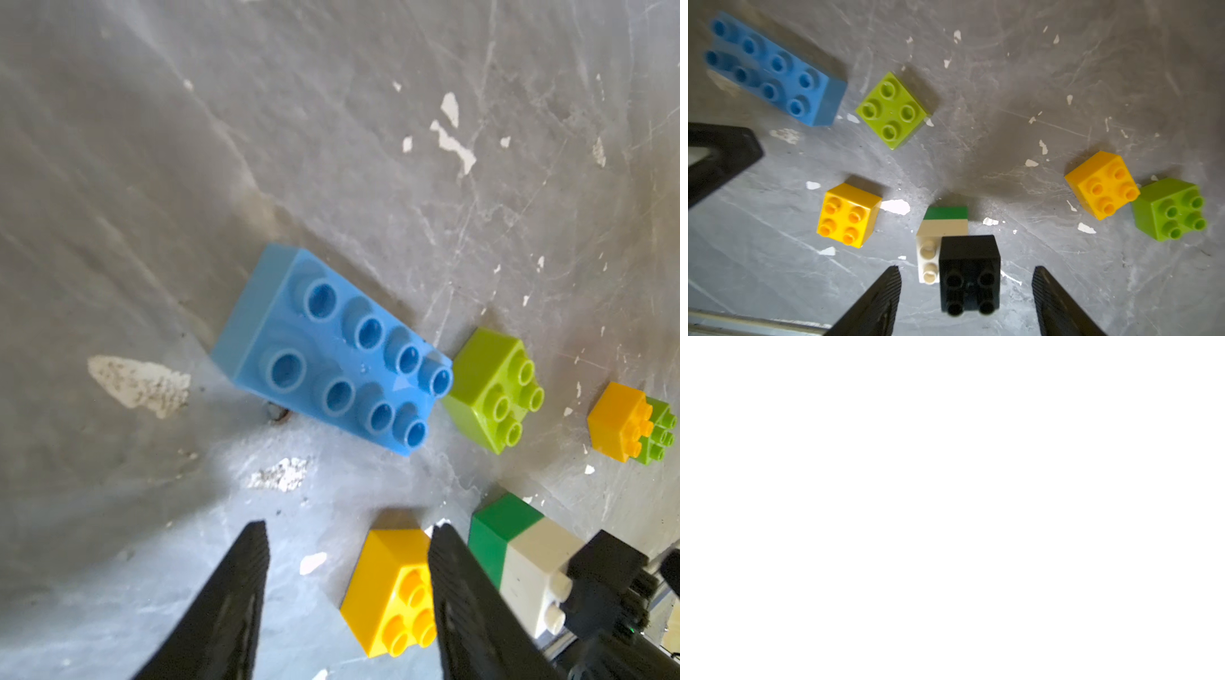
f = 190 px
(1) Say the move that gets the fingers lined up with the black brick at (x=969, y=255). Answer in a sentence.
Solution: You'd go 0.2 cm right and 1.0 cm up.
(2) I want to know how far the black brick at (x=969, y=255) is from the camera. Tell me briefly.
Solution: Depth: 9.3 cm.
